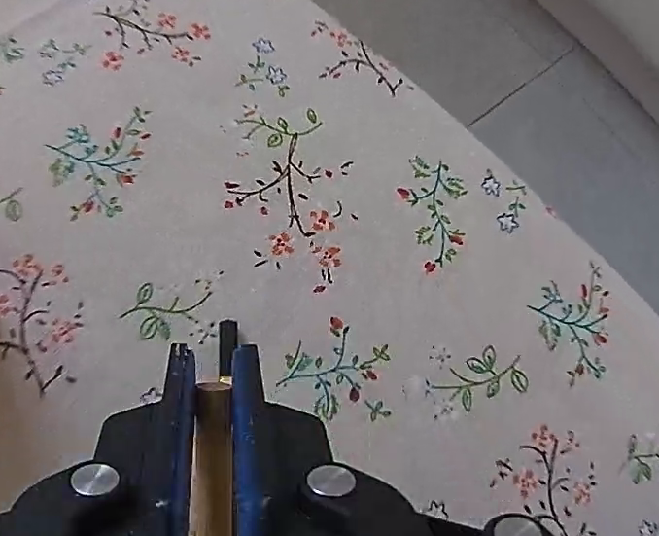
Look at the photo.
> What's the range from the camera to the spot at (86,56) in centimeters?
about 25.4 centimetres
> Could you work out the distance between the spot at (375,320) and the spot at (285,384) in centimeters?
about 4.4 centimetres
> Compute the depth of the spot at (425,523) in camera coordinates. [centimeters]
about 7.4 centimetres
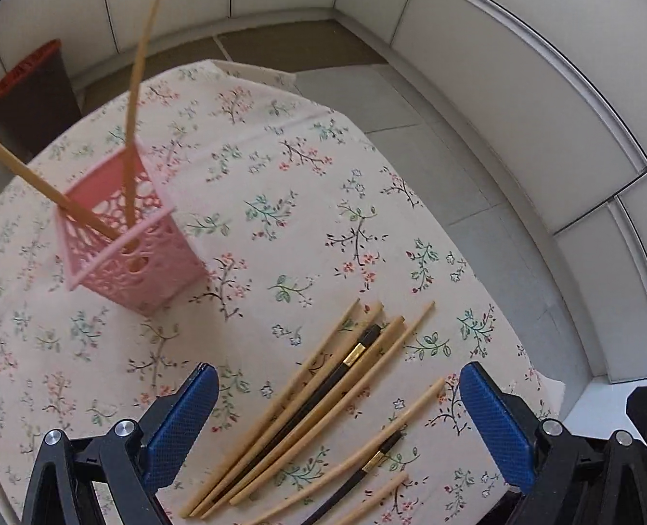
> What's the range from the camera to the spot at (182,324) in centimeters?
about 21.5 centimetres
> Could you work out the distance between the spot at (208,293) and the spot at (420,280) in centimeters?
about 18.4 centimetres
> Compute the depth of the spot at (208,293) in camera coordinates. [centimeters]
about 22.8 centimetres
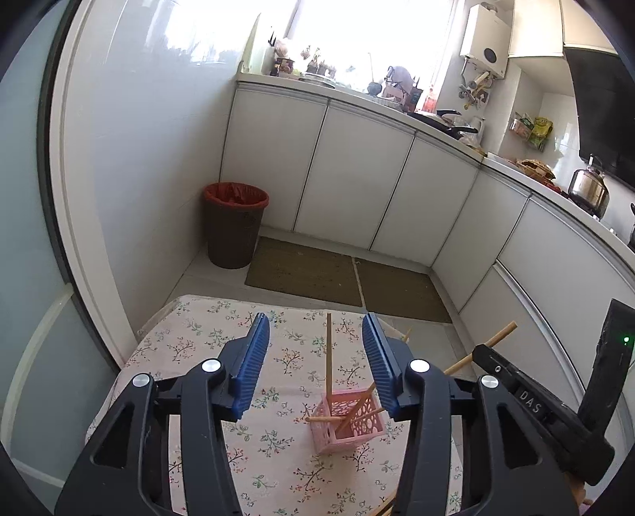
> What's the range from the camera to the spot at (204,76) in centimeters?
about 53.7 centimetres
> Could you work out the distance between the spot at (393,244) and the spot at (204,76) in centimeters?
about 114.0 centimetres
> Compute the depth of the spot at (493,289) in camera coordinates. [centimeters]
about 81.4 centimetres
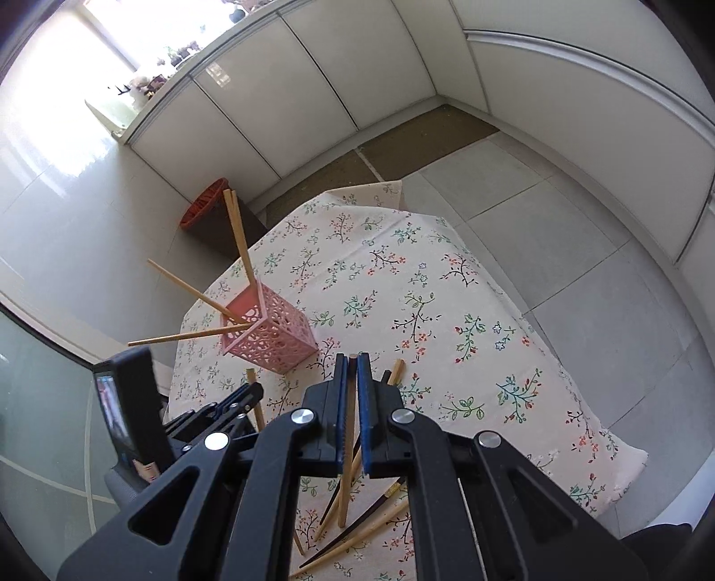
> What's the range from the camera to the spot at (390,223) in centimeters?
about 40.6 centimetres
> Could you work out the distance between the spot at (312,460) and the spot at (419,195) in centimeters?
about 83.4 centimetres
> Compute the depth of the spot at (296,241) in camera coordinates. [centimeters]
about 48.6 centimetres
